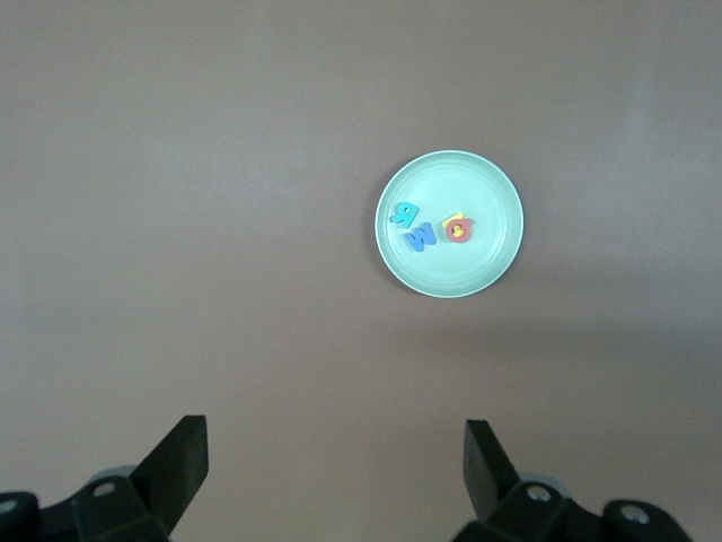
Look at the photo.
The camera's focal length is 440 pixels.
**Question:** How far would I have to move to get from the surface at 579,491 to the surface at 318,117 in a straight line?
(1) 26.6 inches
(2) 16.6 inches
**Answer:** (1)

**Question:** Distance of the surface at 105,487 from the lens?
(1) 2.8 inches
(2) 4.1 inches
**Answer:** (2)

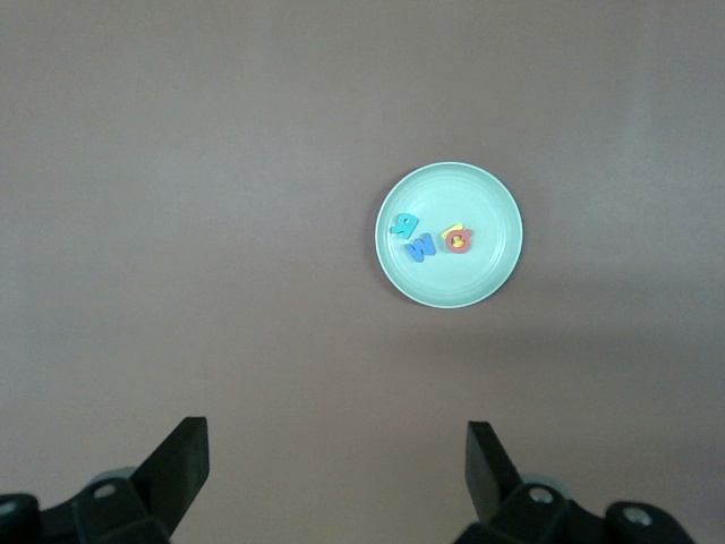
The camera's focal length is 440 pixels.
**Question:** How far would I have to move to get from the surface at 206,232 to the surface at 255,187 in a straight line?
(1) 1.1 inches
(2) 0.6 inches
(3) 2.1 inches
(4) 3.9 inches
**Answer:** (4)

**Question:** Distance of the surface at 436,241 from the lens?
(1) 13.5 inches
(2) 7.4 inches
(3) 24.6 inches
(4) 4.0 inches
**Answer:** (3)

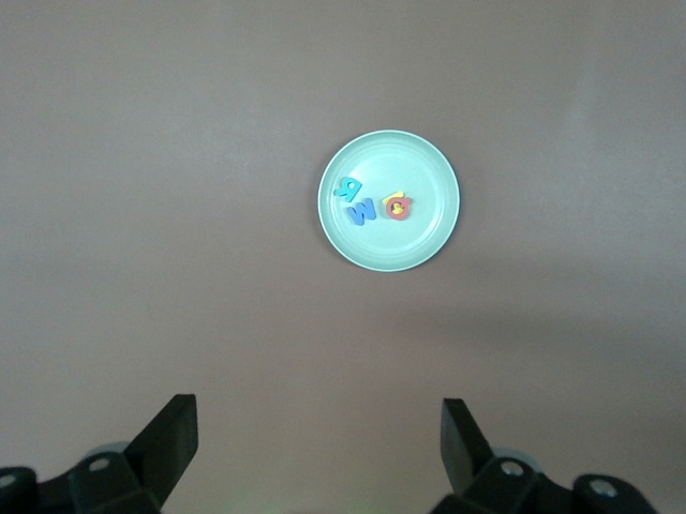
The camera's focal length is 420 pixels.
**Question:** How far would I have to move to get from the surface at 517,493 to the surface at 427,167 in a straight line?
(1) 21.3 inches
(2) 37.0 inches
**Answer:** (1)

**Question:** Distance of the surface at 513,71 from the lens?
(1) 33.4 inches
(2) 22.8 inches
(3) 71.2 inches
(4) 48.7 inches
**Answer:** (2)

